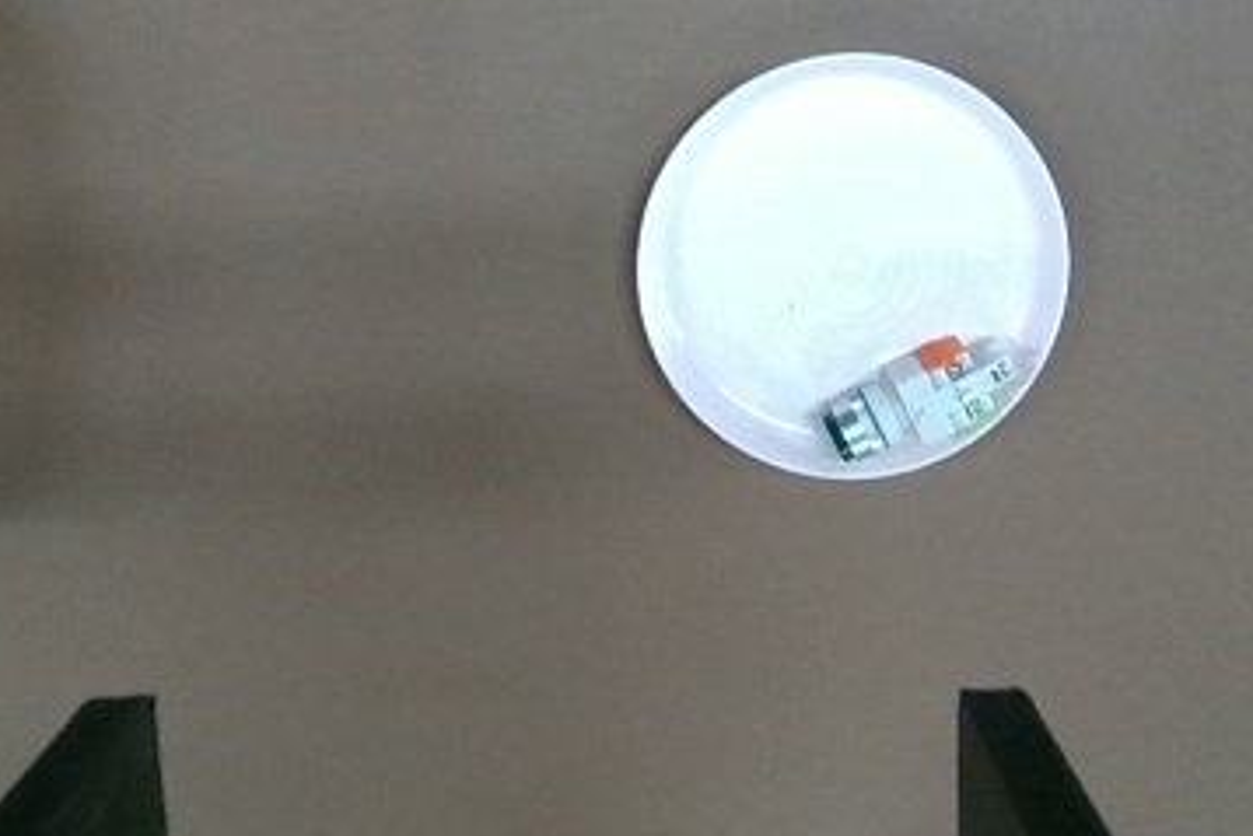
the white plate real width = 18.5 cm
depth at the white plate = 59.2 cm
